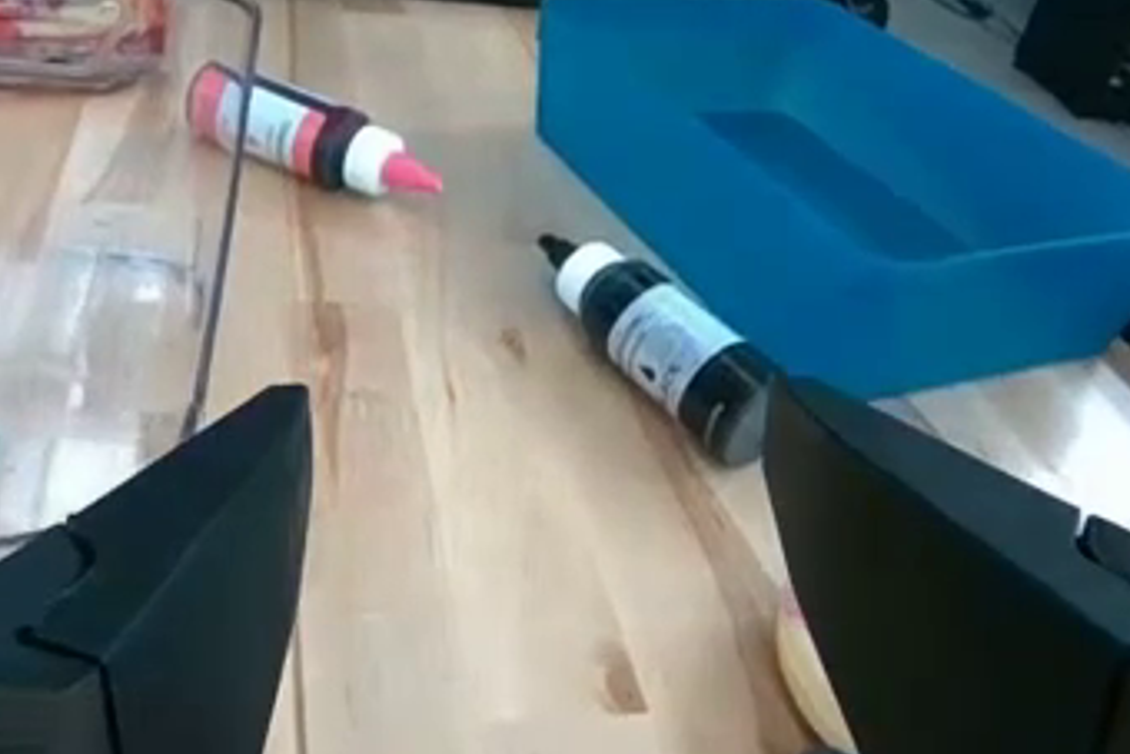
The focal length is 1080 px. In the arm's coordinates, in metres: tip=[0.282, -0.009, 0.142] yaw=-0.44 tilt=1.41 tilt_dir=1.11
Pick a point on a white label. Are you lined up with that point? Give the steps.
White label: at (663, 337)
Where the gripper would land, going straight down: below the image
Gap right in the image ≈ 0.069 m
Gap up in the image ≈ 0.215 m
Image right, in the arm's axes = (cos(yaw), sin(yaw)) = (cos(-0.44), sin(-0.44)) = (0.905, -0.426)
Image up, in the arm's axes = (-sin(yaw), cos(yaw)) = (0.426, 0.905)
Move = gap right × image right + gap up × image up = 0.069 × (0.905, -0.426) + 0.215 × (0.426, 0.905) = (0.154, 0.165) m
Goal = tip + move = (0.282, -0.009) + (0.154, 0.165) = (0.436, 0.156) m
Length of the move = √(0.154² + 0.165²) = 0.226 m
Lined up (within 0.02 m)? 0.226 ≥ 0.02, so no
